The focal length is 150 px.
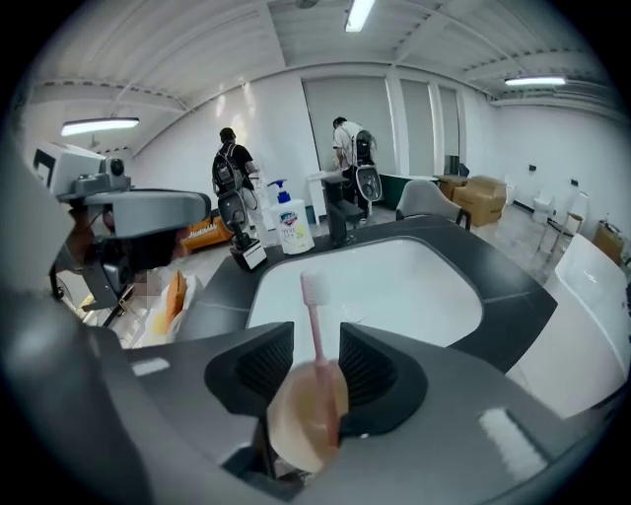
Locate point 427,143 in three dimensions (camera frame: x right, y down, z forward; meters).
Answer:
(2.260, -2.203, 2.245)

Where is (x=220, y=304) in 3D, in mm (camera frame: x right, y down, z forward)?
(-228, 126, 305)

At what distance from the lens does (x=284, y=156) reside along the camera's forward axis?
7.642 feet

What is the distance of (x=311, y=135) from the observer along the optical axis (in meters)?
2.155

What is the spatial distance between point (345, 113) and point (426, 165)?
6.405ft

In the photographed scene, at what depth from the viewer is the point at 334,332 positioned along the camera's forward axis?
0.214 m

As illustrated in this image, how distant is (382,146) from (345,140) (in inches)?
51.82

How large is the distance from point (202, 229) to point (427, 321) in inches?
144.65

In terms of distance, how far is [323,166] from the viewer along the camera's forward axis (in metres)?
2.501

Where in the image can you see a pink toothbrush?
[316,326]

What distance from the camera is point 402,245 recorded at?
14.33 inches

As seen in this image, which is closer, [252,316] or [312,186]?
[252,316]

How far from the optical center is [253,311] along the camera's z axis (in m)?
0.278

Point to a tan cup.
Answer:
[306,425]

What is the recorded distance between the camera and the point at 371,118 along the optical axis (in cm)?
208.3

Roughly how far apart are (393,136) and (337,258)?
3.199 metres

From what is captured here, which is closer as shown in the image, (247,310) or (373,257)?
(247,310)

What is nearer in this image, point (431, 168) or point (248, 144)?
point (248, 144)

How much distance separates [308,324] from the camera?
0.778ft
